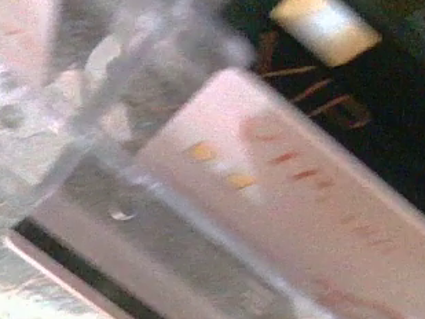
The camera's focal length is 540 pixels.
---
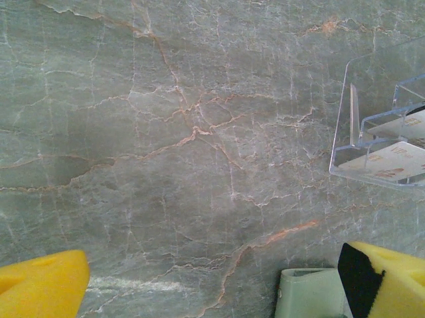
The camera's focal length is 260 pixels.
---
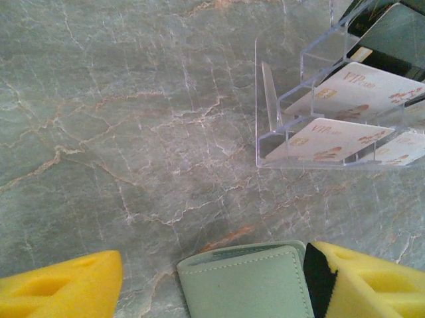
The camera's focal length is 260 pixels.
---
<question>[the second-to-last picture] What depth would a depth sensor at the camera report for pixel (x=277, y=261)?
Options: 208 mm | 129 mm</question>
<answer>208 mm</answer>
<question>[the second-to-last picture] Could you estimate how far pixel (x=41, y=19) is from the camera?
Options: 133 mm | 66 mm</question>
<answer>133 mm</answer>
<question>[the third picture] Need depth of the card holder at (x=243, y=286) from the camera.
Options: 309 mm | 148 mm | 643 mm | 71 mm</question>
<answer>148 mm</answer>
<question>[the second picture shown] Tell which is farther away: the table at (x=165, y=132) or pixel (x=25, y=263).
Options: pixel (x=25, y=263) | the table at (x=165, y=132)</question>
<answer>the table at (x=165, y=132)</answer>
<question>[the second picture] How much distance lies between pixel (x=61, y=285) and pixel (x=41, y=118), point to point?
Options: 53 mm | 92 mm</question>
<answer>92 mm</answer>
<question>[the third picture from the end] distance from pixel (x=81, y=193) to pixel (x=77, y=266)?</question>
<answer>20 mm.</answer>
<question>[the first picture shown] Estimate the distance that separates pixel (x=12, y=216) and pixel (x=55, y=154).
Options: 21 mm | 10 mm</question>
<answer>21 mm</answer>
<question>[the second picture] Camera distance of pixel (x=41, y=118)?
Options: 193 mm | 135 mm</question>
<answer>135 mm</answer>
